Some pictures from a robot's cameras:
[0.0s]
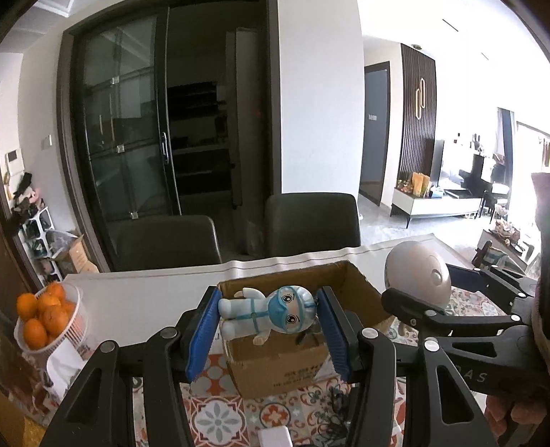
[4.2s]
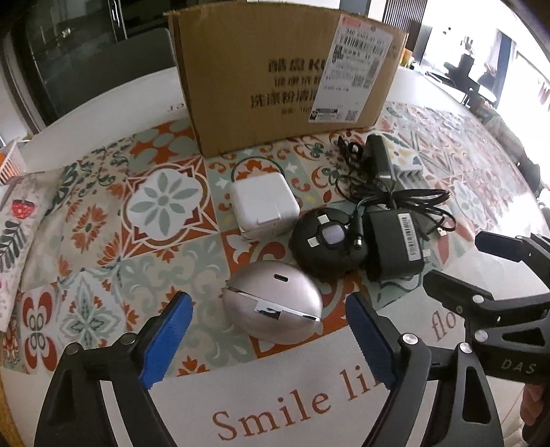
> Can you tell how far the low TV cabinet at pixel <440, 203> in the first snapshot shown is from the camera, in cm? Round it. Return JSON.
{"answer_cm": 233}
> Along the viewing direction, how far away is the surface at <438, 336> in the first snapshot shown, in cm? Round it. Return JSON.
{"answer_cm": 8}
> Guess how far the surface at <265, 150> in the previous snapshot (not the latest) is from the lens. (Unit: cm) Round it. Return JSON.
{"answer_cm": 151}
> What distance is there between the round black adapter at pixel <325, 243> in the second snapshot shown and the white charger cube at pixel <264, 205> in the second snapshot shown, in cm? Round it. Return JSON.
{"answer_cm": 5}
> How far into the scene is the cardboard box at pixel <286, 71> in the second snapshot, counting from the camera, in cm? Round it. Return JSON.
{"answer_cm": 16}
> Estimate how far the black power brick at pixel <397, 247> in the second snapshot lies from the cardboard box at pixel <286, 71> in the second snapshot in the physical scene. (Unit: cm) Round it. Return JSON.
{"answer_cm": 17}
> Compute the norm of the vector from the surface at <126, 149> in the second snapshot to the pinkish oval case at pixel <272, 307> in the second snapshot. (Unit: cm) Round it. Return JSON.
{"answer_cm": 27}
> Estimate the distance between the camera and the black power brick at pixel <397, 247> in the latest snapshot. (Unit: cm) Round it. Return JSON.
{"answer_cm": 14}
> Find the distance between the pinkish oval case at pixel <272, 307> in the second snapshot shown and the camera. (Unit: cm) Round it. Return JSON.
{"answer_cm": 12}
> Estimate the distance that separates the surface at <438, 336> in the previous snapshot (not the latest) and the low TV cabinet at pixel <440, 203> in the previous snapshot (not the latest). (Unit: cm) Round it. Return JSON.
{"answer_cm": 310}
